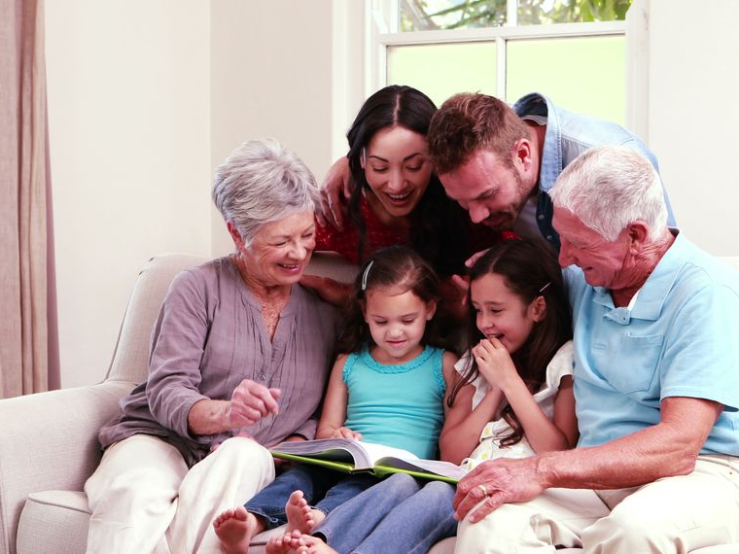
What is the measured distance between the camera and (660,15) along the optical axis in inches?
128

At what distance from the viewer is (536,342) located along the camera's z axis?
85.1 inches

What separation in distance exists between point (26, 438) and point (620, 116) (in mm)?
2325

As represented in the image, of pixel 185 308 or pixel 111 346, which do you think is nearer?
pixel 185 308

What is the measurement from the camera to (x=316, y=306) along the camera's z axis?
8.12 ft

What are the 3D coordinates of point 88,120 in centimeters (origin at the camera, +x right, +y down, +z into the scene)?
(-102, -57, 369)

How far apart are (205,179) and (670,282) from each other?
266 centimetres

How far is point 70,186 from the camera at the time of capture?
11.9ft

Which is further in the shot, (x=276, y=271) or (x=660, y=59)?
(x=660, y=59)

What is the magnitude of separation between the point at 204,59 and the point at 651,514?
9.99ft

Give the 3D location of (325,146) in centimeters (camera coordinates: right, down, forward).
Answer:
(-17, -50, 384)

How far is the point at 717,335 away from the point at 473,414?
0.58m

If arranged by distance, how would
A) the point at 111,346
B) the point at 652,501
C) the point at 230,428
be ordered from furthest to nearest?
1. the point at 111,346
2. the point at 230,428
3. the point at 652,501

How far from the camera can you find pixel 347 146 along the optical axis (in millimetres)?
3911

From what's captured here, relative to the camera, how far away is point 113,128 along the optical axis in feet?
12.4

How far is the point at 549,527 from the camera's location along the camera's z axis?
5.84 feet

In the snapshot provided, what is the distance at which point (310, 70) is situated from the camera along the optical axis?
153 inches

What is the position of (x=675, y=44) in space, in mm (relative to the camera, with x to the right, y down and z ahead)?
(976, -743, 3219)

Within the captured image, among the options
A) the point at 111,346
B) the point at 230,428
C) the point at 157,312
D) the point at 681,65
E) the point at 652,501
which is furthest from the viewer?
the point at 111,346

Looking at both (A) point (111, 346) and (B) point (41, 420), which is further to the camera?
(A) point (111, 346)

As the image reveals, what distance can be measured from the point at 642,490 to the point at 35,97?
2416mm

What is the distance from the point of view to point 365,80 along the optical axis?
385 cm

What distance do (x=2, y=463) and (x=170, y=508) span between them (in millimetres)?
357
